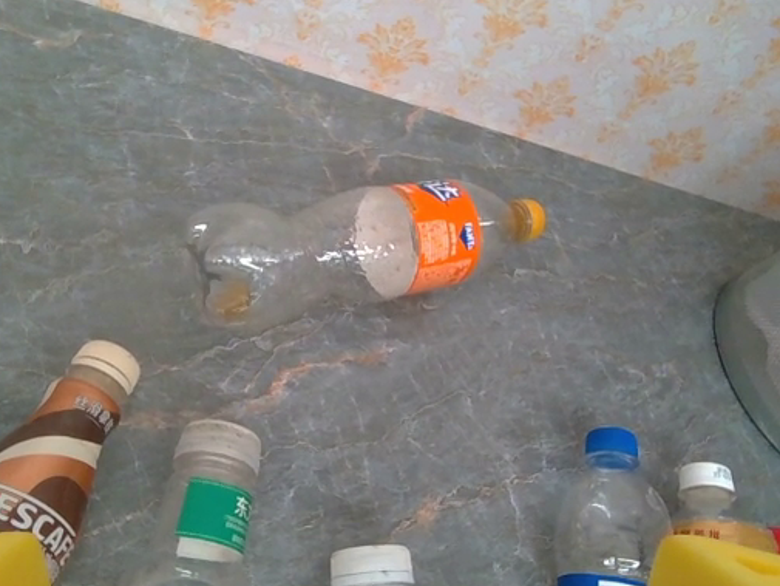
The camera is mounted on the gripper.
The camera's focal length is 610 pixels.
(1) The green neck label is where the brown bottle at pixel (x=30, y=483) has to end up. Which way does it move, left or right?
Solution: right
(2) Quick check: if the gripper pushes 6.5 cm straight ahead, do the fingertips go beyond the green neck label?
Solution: Nope
